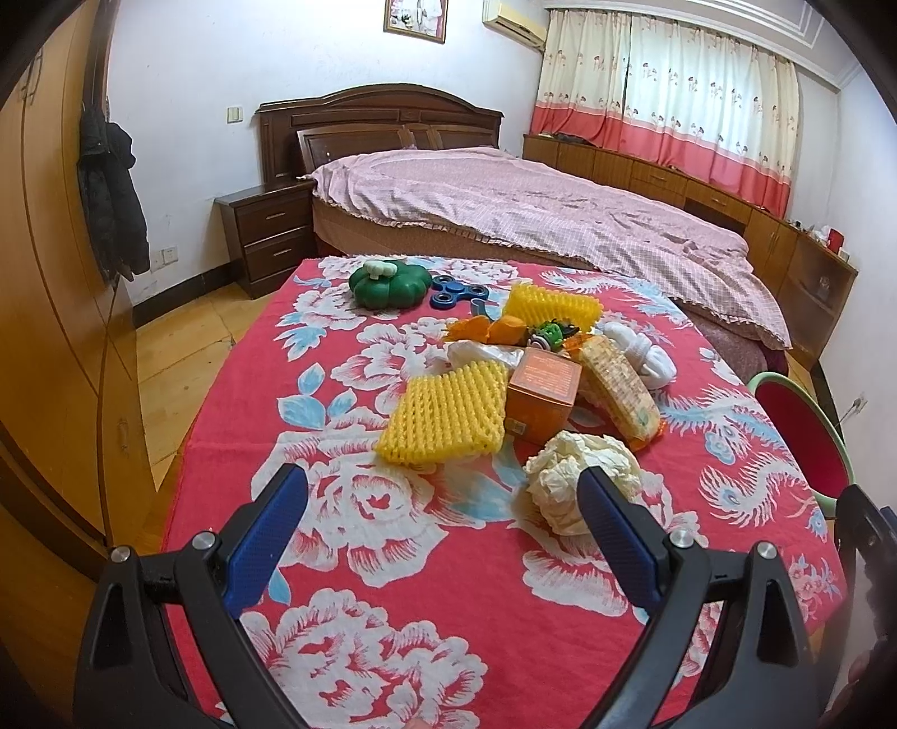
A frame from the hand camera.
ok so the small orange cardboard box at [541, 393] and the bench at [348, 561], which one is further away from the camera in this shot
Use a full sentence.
Comparing the bench at [348, 561] and the small orange cardboard box at [541, 393], the more distant object is the small orange cardboard box.
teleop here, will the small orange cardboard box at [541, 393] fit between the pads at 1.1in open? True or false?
false
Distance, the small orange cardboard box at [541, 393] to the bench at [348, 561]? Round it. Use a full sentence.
The Euclidean distance from the small orange cardboard box at [541, 393] to the bench at [348, 561] measures 15cm.
